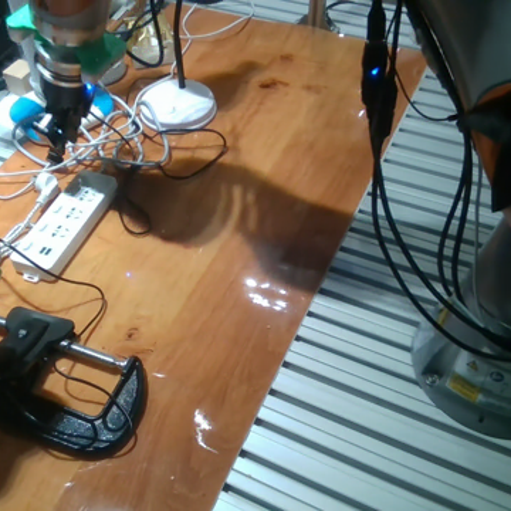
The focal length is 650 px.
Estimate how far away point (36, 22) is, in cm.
82.9
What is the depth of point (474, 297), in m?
0.695
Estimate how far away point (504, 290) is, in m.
0.672
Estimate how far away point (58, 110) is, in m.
0.953
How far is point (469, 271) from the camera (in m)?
0.707
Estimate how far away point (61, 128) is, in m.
0.999
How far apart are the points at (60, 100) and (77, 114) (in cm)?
8.2
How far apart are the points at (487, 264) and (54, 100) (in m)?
0.619
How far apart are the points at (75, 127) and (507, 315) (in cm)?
70.2
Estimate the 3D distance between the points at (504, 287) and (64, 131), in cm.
65.8
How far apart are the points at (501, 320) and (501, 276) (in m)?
0.045
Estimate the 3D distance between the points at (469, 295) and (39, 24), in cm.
61.0
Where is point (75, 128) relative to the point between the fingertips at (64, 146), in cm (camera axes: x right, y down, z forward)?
2.3, -2.7, -1.8
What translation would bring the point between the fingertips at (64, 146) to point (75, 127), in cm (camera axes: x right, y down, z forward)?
2.3, -2.9, -1.9
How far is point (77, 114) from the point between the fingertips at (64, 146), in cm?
7.7
